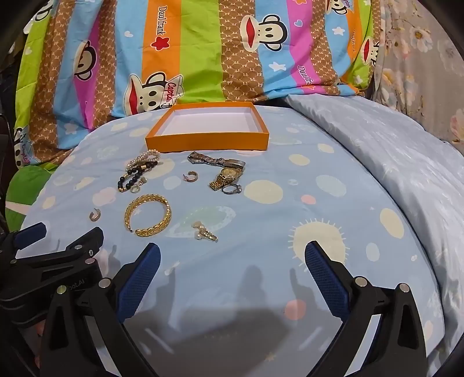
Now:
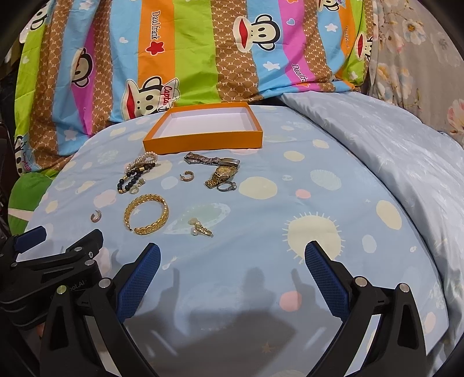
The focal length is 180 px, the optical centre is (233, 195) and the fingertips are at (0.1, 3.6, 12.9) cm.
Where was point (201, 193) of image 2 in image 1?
[204, 195]
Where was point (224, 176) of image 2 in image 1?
[229, 179]
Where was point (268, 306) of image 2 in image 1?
[271, 311]
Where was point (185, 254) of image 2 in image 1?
[187, 258]
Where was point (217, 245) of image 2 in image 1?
[221, 250]
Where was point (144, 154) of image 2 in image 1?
[147, 152]
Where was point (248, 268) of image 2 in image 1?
[251, 274]
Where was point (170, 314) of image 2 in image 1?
[167, 314]
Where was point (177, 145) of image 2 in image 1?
[180, 143]
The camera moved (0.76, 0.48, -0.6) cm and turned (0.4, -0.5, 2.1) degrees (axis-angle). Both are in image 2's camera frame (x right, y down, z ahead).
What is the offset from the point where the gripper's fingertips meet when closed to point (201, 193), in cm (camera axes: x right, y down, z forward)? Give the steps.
Same point in image 1: (204, 195)
Lens distortion: small
Without the rotation = (204, 195) rotated by (-0.4, 0.5, -2.1) degrees = (206, 197)
Shift in x = 206 - 201 = 5 px, too small to triangulate
Estimated depth ~ 22.0 cm
Right of the camera = (x - centre x) * depth / focal length = (201 - 233) * 22.0 / 180 = -3.9 cm
Down from the camera = (y - centre y) * depth / focal length = (193 - 195) * 22.0 / 180 = -0.2 cm
Offset = (right, down, depth) - fingertips = (-3.9, -0.2, 22.0) - (0.1, 3.6, 12.9) = (-4.0, -3.8, 9.1) cm
Is that point where the fingertips would close? no
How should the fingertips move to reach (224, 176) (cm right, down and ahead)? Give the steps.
Same point in image 1: (229, 179)
Lens distortion: small
Without the rotation = (229, 179) rotated by (-0.4, 0.5, -2.1) degrees = (230, 180)
Shift in x = 230 - 224 = 6 px, too small to triangulate
Estimated depth ~ 23.2 cm
Right of the camera = (x - centre x) * depth / focal length = (224 - 233) * 23.2 / 180 = -1.2 cm
Down from the camera = (y - centre y) * depth / focal length = (176 - 195) * 23.2 / 180 = -2.4 cm
Offset = (right, down, depth) - fingertips = (-1.2, -2.4, 23.2) - (0.1, 3.6, 12.9) = (-1.3, -6.0, 10.3) cm
Is that point where the fingertips would close? no
